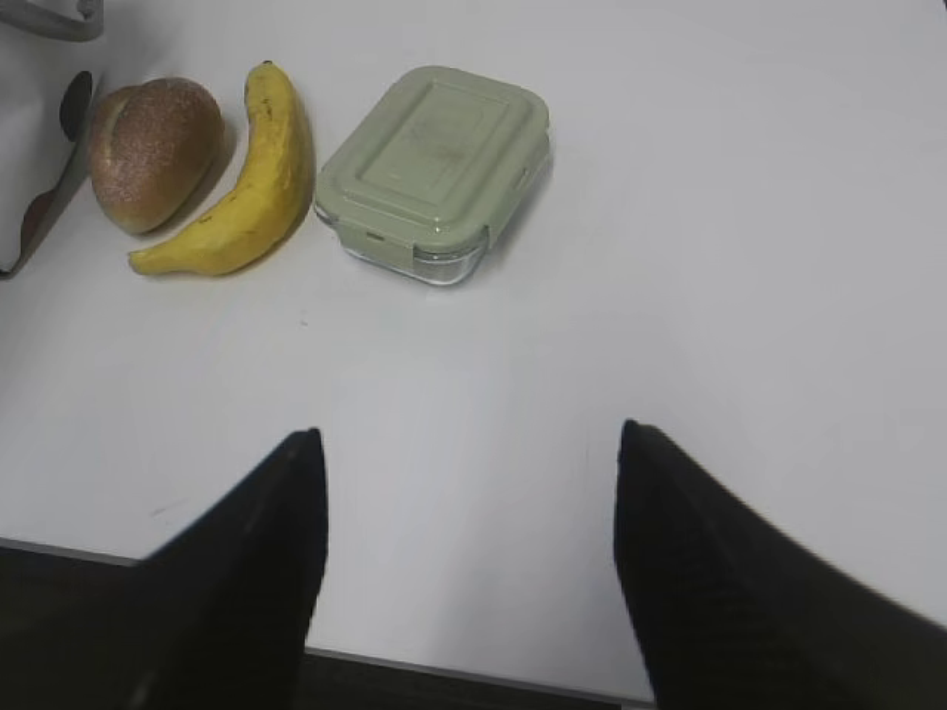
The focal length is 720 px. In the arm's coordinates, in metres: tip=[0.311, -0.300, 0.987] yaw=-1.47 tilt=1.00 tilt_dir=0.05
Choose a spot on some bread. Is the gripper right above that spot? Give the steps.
Bread: pixel (156, 136)
Spot straight below the gripper: (419, 682)
Gap right in the picture ≈ -0.161 m
Gap up in the picture ≈ 0.287 m
Picture right, in the arm's axes = (cos(yaw), sin(yaw)) = (cos(-1.47), sin(-1.47)) = (0.101, -0.995)
Picture up, in the arm's axes = (-sin(yaw), cos(yaw)) = (0.995, 0.101)
Move = gap right × picture right + gap up × picture up = -0.161 × (0.101, -0.995) + 0.287 × (0.995, 0.101) = (0.269, 0.189) m
New position = tip + move = (0.311, -0.300) + (0.269, 0.189) = (0.580, -0.111) m
Length of the move = √(0.269² + 0.189²) = 0.329 m
Lined up (within 0.02 m)? 0.329 ≥ 0.02, so no
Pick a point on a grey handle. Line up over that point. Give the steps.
Grey handle: pixel (34, 22)
Spot straight below the gripper: (419, 682)
Gap right in the picture ≈ -0.232 m
Gap up in the picture ≈ 0.340 m
Picture right, in the arm's axes = (cos(yaw), sin(yaw)) = (cos(-1.47), sin(-1.47)) = (0.101, -0.995)
Picture up, in the arm's axes = (-sin(yaw), cos(yaw)) = (0.995, 0.101)
Move = gap right × picture right + gap up × picture up = -0.232 × (0.101, -0.995) + 0.340 × (0.995, 0.101) = (0.315, 0.265) m
New position = tip + move = (0.311, -0.300) + (0.315, 0.265) = (0.626, -0.035) m
Length of the move = √(0.315² + 0.265²) = 0.412 m
Already lined up (within 0.02 m)? 0.412 ≥ 0.02, so no
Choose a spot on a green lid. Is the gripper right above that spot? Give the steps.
Green lid: pixel (432, 176)
Spot straight below the gripper: (419, 682)
Gap right in the picture ≈ 0.000 m
Gap up in the picture ≈ 0.247 m
Picture right, in the arm's axes = (cos(yaw), sin(yaw)) = (cos(-1.47), sin(-1.47)) = (0.101, -0.995)
Picture up, in the arm's axes = (-sin(yaw), cos(yaw)) = (0.995, 0.101)
Move = gap right × picture right + gap up × picture up = 0.000 × (0.101, -0.995) + 0.247 × (0.995, 0.101) = (0.246, 0.025) m
New position = tip + move = (0.311, -0.300) + (0.246, 0.025) = (0.557, -0.275) m
Length of the move = √(0.246² + 0.025²) = 0.247 m
Lined up (within 0.02 m)? 0.247 ≥ 0.02, so no
